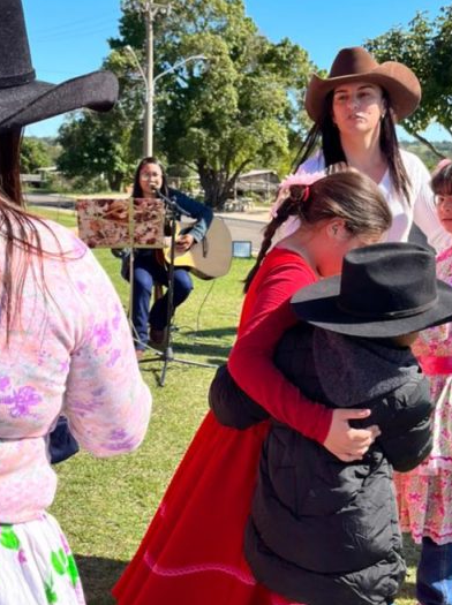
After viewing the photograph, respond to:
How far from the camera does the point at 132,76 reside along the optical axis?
36.7 meters

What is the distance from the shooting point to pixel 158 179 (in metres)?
6.90

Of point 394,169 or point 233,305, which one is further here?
point 233,305

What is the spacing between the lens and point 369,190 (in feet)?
6.54

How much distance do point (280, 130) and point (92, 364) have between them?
38.8 meters

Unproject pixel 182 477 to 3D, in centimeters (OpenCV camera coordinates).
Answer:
(-13, 54, 244)

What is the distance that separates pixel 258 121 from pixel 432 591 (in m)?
37.0

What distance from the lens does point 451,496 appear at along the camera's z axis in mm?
2610

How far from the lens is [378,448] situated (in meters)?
1.83

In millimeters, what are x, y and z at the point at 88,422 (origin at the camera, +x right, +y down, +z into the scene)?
(-224, 195, 1281)

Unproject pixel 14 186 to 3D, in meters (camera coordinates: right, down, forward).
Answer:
(-0.32, -0.18, 1.19)

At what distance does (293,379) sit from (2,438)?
818mm

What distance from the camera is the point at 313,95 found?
9.66ft

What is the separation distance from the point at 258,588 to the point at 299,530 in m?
0.63

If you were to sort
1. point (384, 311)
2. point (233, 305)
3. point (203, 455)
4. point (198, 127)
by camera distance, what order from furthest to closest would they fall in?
point (198, 127) → point (233, 305) → point (203, 455) → point (384, 311)

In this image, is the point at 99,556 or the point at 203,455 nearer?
the point at 203,455

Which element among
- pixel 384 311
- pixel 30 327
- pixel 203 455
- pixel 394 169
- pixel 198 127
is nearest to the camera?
pixel 30 327

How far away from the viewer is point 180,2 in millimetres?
38507

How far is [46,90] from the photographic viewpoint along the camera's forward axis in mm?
1176

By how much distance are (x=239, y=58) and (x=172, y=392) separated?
35648mm

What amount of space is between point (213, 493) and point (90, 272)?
129 cm

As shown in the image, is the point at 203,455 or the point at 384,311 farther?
the point at 203,455

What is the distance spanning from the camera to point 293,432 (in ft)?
6.04
